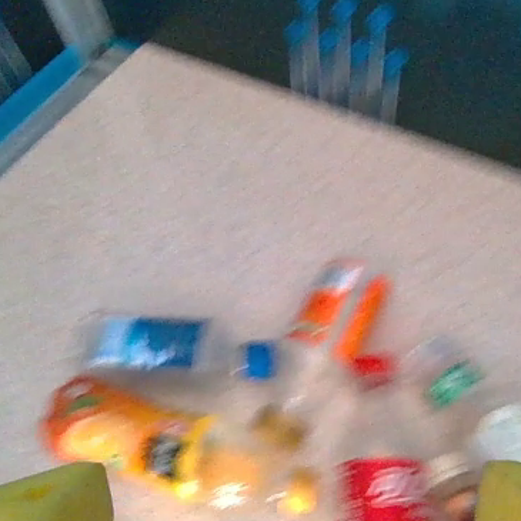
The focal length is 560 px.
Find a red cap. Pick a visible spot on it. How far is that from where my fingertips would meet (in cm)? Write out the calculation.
Where the fingertips would meet: pixel (293, 490), depth: about 9.3 cm
Red cap: pixel (376, 370), depth: about 42.5 cm
Forward = object depth - fingertip depth = 42.5 - 9.3 = 33.2 cm
Right of the fingertips: about 6.8 cm
Down from the fingertips: about 3.2 cm
Straight-line distance = sqrt(forward^2 + right^2 + down^2) = sqrt(33.2^2 + 6.8^2 + 3.2^2) = 34.0 cm
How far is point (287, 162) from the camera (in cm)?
59.2
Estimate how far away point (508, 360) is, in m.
0.459
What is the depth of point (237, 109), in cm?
64.0
